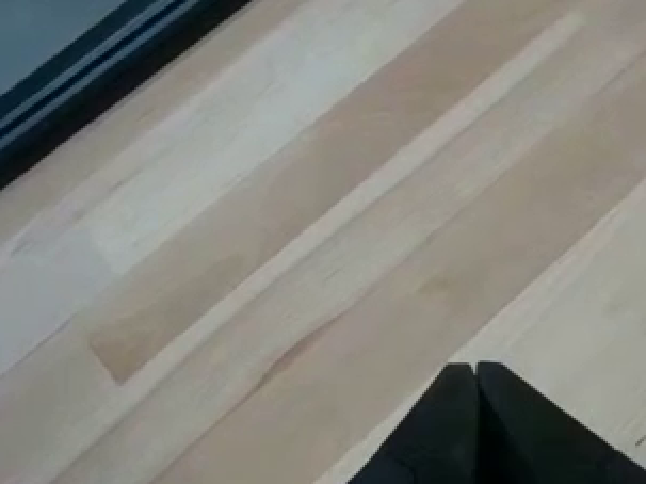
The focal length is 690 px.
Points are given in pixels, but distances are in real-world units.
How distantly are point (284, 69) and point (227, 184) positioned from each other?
7.8 cm

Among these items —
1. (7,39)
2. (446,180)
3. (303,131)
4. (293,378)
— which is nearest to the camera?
(293,378)

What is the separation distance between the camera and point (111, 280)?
34.9cm

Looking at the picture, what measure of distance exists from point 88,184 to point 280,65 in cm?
12.2

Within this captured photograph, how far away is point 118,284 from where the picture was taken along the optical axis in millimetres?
346

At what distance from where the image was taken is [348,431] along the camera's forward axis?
0.278 metres

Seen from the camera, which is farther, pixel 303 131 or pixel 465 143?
pixel 303 131

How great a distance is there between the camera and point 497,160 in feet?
1.061

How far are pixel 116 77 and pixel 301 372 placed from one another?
21.4 cm

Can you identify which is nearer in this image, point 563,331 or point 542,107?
point 563,331

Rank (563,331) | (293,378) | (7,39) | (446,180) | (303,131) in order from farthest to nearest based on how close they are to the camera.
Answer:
(7,39) > (303,131) > (446,180) > (293,378) > (563,331)

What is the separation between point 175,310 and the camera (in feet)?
1.085

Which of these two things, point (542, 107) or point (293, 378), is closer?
point (293, 378)

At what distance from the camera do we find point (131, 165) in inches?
15.09

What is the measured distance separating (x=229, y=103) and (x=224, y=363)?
15.1cm

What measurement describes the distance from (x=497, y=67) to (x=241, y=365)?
19.6cm

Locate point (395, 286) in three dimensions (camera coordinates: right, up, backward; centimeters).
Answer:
(3.3, -2.0, -30.5)

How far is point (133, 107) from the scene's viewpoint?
0.405m

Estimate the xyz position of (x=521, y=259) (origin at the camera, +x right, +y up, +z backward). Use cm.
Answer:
(8.7, -0.7, -29.4)

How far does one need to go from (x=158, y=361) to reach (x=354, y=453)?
10.2 cm

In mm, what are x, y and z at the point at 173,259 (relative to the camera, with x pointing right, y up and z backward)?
(-71, -9, -345)

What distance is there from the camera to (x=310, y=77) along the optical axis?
383 mm

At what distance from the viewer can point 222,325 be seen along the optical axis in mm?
320
